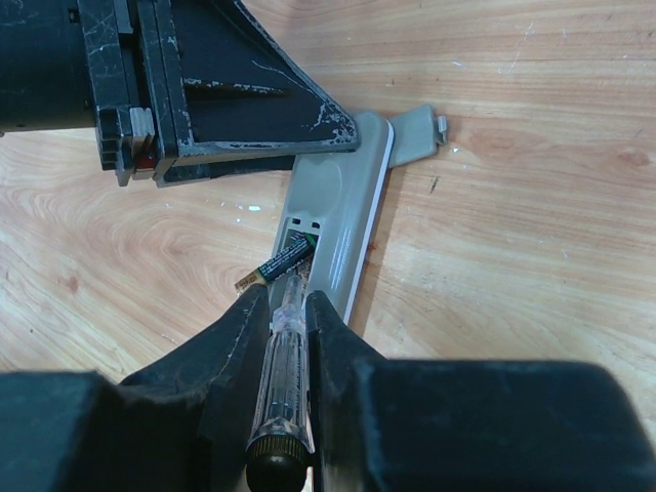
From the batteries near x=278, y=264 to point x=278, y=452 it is 0.124 m.
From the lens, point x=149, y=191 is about 0.311 m away.
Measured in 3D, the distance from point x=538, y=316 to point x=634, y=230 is 0.043 m.
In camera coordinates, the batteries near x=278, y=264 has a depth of 0.200 m.
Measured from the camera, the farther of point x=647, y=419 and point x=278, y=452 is point x=647, y=419.
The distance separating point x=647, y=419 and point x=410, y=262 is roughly 0.097 m.
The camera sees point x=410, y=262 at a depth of 0.197 m.
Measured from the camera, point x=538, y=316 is 0.167 m away.
